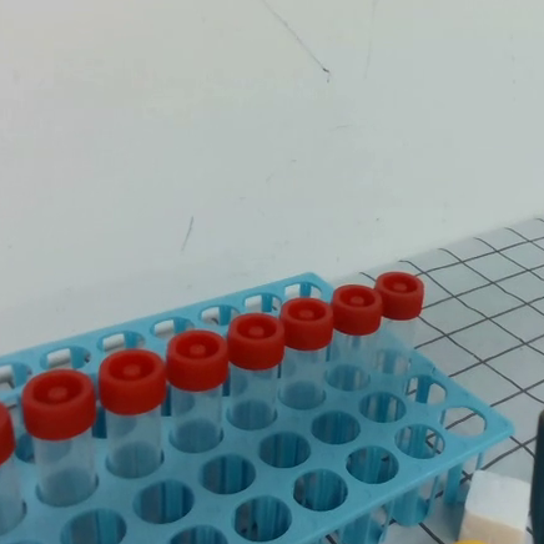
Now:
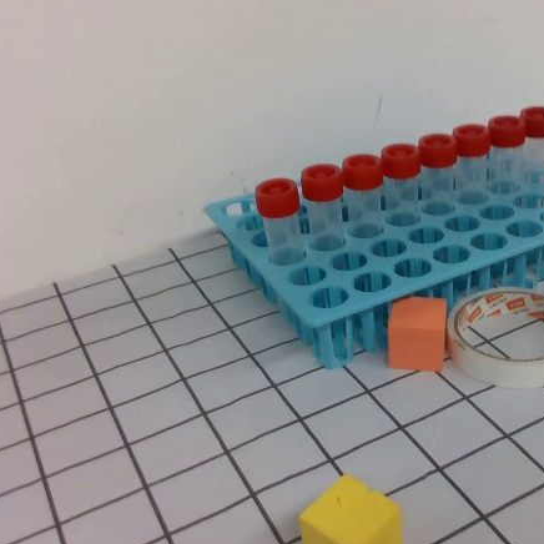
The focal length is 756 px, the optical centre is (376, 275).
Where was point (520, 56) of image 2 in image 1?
[380, 175]
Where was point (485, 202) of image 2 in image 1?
[321, 406]
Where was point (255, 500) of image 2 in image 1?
out of view
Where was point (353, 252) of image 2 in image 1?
[107, 510]
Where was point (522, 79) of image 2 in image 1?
[380, 200]
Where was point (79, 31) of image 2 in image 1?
out of view
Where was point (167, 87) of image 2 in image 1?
out of view
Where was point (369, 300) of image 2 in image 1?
out of view
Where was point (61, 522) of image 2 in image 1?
out of view
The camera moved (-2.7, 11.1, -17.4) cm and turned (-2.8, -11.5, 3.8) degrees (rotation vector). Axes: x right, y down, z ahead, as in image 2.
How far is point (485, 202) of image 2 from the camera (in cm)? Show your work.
In image 1: (321, 406)
Lens distortion: small
Corrected for the turn = (321, 406) rotated by (2.8, 11.5, -3.8) degrees = (481, 367)
Disparity in y = 367 − 202 = 165 px
Pixels from centre = 367 − 275 = 92 px
Depth = (focal length × move down − pixels from centre × move ahead) / disparity = (756 × 11.1 − 92 × (-17.4)) / 165 = (8391.6 − (-1600.8)) / 165 = 9992.4 / 165 = 60.6 cm
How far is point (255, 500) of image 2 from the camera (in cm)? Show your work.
In image 1: out of view, so can't triangulate
Depth ≈ 41.2 cm
